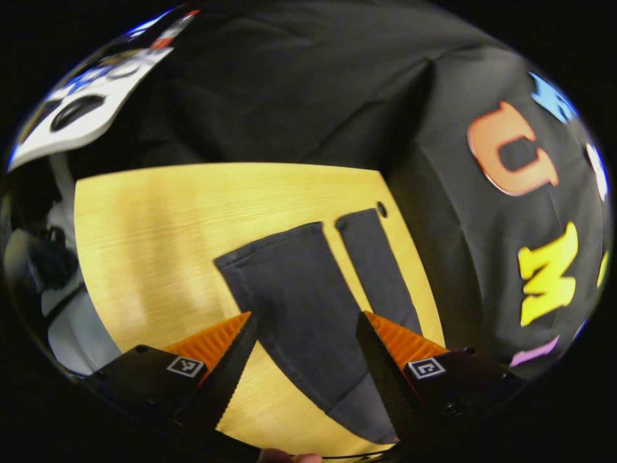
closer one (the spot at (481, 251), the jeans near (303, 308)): jeans near (303, 308)
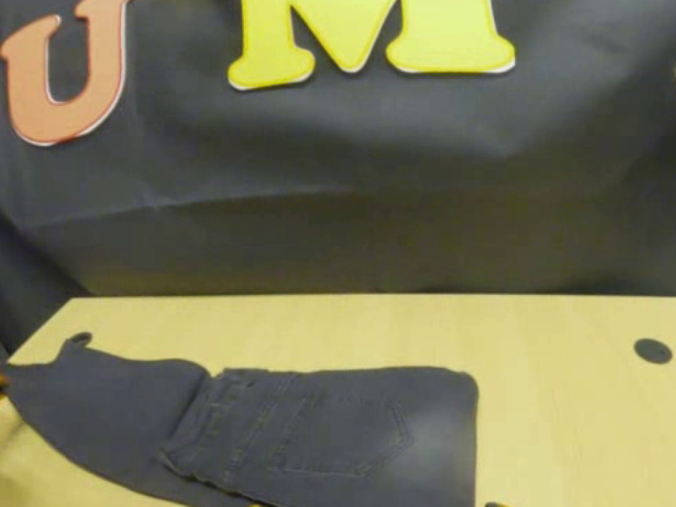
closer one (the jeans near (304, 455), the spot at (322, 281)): jeans near (304, 455)
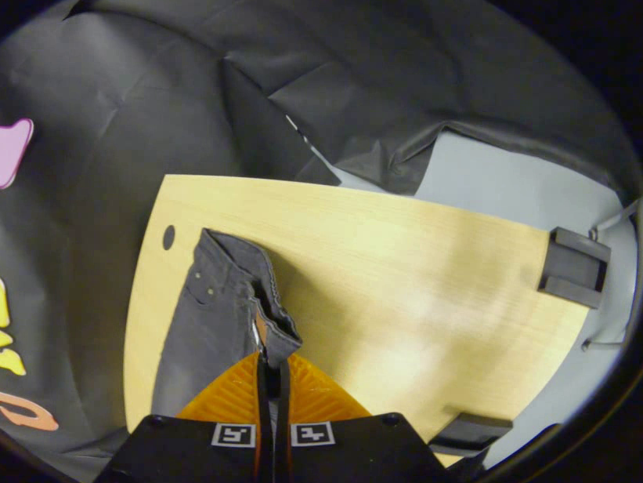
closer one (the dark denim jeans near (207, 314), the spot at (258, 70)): dark denim jeans near (207, 314)
